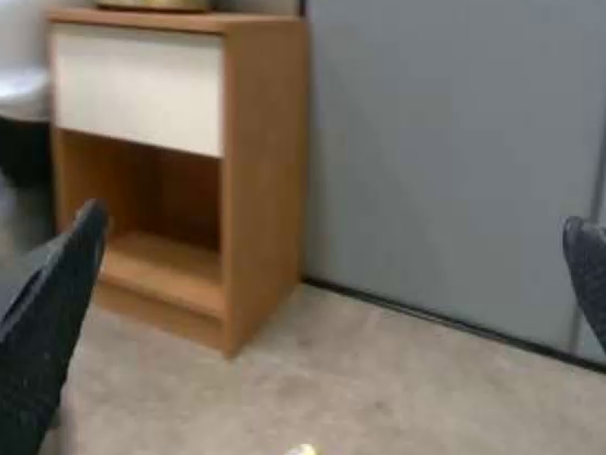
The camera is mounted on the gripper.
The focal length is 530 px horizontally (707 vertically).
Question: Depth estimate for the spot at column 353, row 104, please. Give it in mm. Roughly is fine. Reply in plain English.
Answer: The spot at column 353, row 104 sits about 1069mm away.

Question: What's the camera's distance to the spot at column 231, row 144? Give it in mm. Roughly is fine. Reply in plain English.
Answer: Estimated at 849mm.

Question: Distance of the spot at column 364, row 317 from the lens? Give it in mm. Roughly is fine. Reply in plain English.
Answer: Roughly 1081mm.

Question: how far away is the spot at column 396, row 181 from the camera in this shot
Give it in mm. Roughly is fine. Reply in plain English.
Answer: That's 1063mm.

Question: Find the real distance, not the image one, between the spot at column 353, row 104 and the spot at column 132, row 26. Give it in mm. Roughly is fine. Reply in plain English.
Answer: They're about 434mm apart.

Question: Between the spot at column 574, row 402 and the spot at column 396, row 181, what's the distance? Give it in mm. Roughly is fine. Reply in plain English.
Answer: ~430mm

